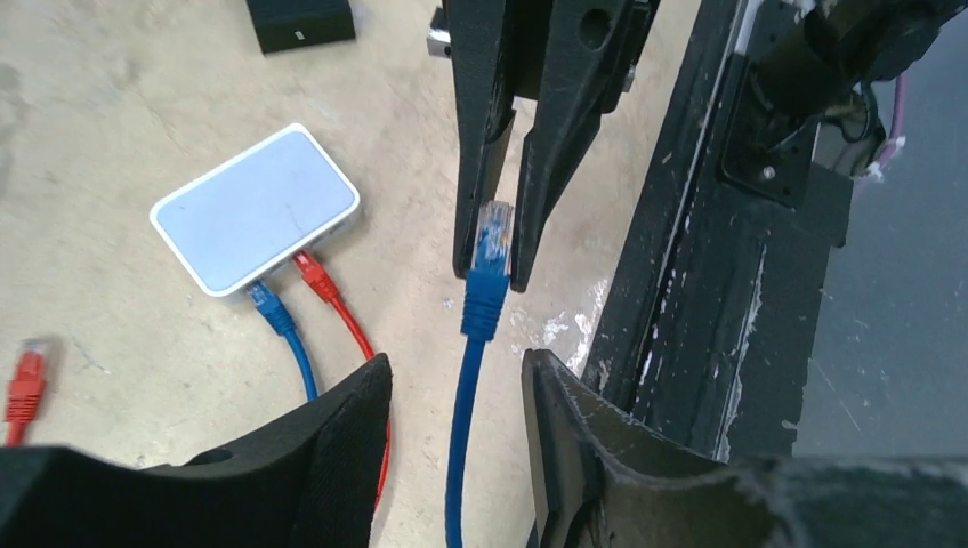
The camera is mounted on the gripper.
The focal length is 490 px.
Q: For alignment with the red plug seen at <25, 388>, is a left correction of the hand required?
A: Yes.
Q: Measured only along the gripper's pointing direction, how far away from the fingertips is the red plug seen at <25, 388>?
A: Approximately 4.5 cm.
